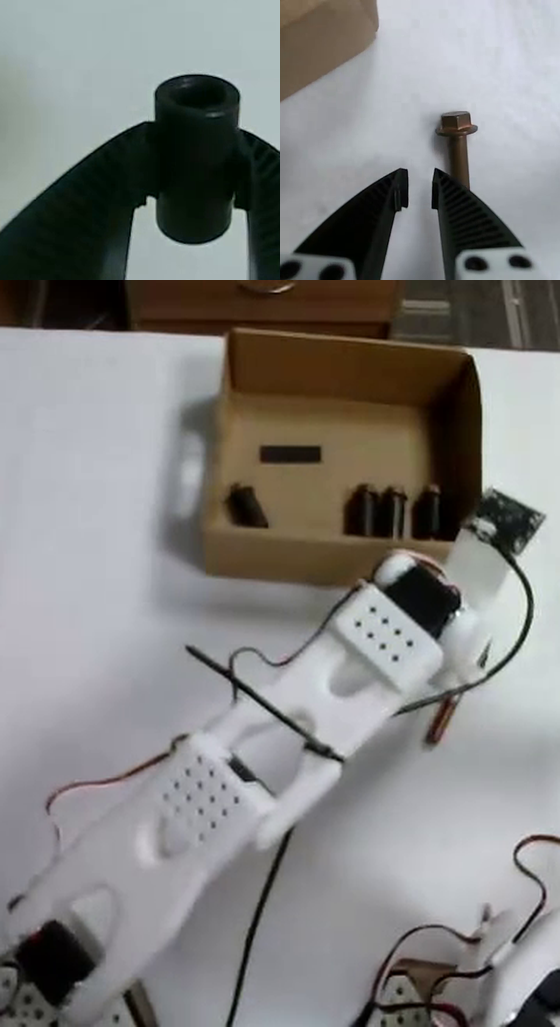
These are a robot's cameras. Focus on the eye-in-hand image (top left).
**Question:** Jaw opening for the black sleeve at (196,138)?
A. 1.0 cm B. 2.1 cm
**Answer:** B

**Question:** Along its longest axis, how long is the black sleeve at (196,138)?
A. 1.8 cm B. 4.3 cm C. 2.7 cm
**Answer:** B

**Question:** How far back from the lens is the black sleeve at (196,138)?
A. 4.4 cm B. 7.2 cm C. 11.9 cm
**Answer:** C

